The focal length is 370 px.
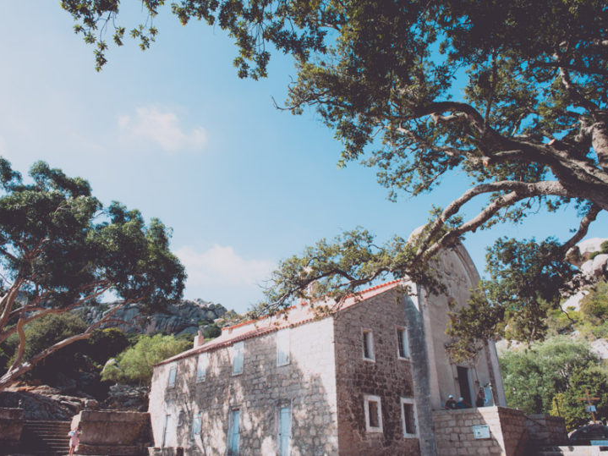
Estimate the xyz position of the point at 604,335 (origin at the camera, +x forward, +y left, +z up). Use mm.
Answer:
(42734, -34265, -12272)

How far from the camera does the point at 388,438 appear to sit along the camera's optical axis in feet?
49.2

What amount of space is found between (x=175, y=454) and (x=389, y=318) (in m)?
13.3

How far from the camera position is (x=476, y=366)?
63.0ft

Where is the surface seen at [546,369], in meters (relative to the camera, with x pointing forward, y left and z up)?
(31.12, -20.20, -11.77)

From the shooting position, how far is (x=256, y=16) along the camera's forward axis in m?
7.48

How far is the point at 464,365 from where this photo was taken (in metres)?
18.5

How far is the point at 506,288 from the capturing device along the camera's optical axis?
11.1 metres

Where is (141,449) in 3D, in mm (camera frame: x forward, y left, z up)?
(20731, 9116, -12439)

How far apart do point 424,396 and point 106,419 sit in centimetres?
1635

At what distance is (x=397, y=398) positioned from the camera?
1623cm

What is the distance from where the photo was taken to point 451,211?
934cm

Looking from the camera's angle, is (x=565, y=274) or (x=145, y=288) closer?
(x=565, y=274)

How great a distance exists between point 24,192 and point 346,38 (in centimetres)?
1552

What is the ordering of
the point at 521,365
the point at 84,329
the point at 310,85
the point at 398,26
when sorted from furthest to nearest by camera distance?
the point at 84,329
the point at 521,365
the point at 310,85
the point at 398,26

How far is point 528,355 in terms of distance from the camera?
1325 inches

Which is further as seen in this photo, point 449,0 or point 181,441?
point 181,441

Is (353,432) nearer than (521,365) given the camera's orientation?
Yes

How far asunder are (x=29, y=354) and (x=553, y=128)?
4421 centimetres

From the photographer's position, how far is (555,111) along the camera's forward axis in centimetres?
1022

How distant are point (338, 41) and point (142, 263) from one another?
583 inches

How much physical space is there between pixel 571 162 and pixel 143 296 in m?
18.9

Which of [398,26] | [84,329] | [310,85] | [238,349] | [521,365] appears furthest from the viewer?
[84,329]
